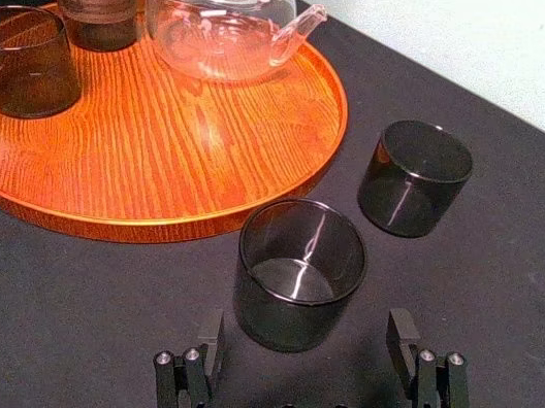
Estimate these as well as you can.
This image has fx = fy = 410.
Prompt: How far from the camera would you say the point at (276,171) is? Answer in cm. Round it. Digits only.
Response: 31

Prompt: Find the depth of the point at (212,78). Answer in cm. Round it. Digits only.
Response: 37

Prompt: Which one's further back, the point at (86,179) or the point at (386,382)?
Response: point at (86,179)

